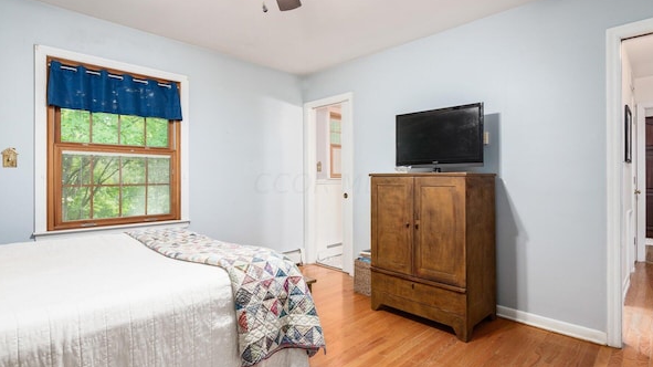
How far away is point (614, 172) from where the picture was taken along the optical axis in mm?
2360

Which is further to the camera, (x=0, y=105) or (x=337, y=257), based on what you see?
(x=337, y=257)

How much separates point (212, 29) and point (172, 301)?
2630 millimetres

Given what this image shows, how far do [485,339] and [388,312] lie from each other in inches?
31.7

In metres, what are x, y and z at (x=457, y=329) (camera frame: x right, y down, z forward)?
(0.95, 1.06, 2.49)

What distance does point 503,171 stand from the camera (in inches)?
113

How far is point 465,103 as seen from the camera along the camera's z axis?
3.07 meters

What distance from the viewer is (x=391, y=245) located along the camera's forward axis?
296 centimetres

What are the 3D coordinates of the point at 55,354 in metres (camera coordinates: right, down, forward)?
(-0.92, 0.58, 1.16)

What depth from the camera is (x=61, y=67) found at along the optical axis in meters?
2.82

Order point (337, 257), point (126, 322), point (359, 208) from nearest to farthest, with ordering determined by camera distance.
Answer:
1. point (126, 322)
2. point (359, 208)
3. point (337, 257)

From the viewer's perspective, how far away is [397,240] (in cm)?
291

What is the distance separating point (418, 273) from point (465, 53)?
1.97 m

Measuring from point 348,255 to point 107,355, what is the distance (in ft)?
9.98

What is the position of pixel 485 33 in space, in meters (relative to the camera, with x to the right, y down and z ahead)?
(1.36, -1.28, 2.95)

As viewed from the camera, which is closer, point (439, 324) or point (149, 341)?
point (149, 341)

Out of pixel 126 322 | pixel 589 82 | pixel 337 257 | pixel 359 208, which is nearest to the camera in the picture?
pixel 126 322

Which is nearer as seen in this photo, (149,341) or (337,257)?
(149,341)

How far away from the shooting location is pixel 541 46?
265 cm

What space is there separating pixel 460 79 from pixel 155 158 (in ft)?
9.91

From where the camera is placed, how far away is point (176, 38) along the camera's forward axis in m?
3.39

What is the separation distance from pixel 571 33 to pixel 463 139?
1.04 metres

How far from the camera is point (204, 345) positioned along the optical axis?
151 centimetres
